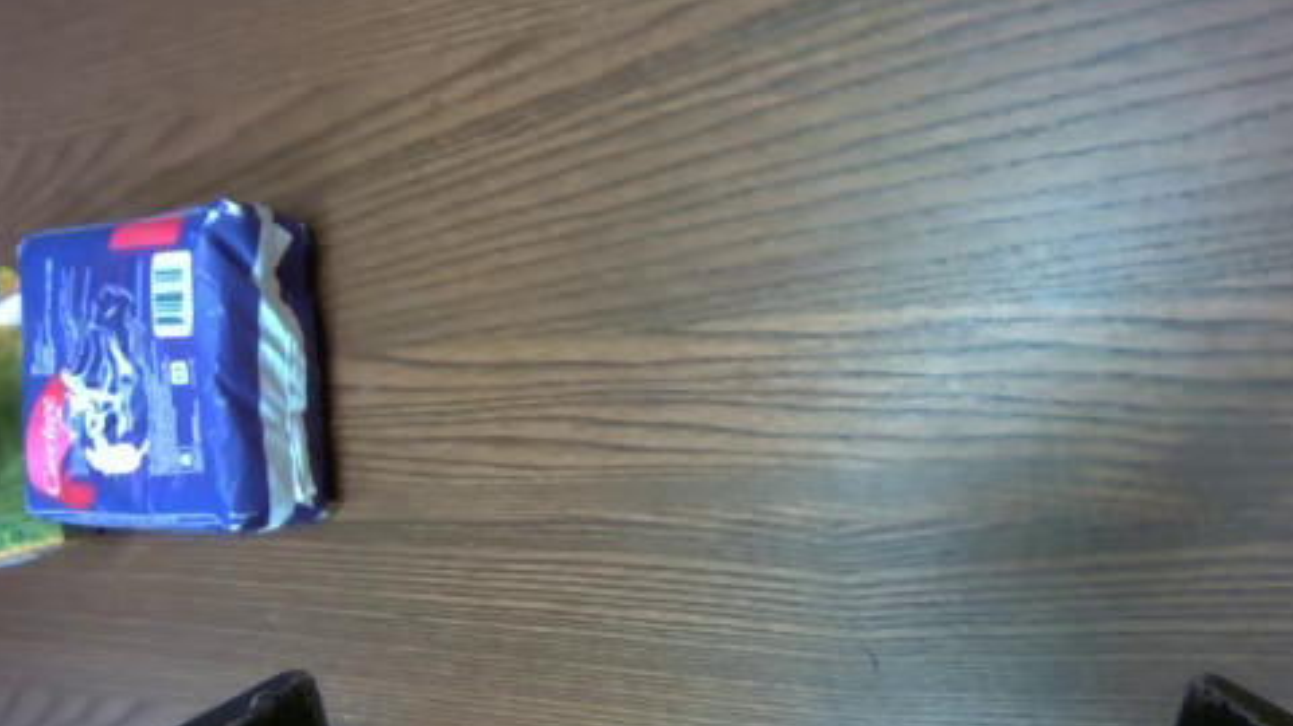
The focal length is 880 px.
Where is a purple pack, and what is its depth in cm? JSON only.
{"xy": [176, 436], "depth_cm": 34.4}
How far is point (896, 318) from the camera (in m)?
0.301
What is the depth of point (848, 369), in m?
0.307
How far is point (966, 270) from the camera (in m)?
0.293
